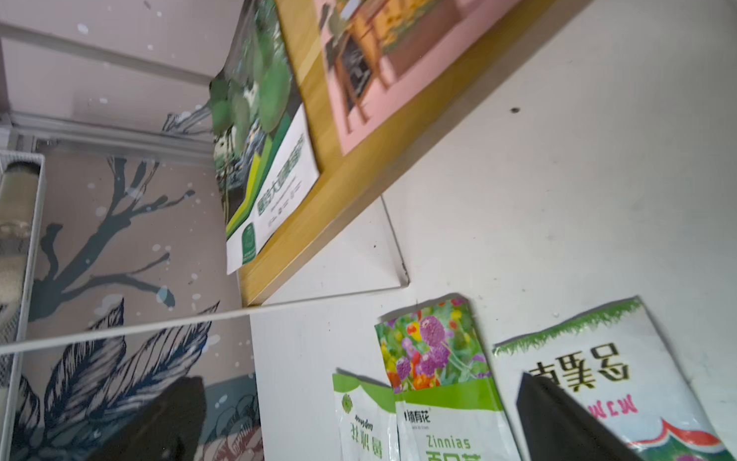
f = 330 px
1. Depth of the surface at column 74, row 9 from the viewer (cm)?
around 44.9 cm
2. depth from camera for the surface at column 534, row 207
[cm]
around 24.6 cm
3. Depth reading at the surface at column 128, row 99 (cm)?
around 60.4 cm
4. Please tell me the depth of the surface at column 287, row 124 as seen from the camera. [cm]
around 18.8 cm
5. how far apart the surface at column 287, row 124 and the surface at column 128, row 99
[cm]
around 61.0 cm
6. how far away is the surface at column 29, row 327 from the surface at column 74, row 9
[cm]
around 45.5 cm
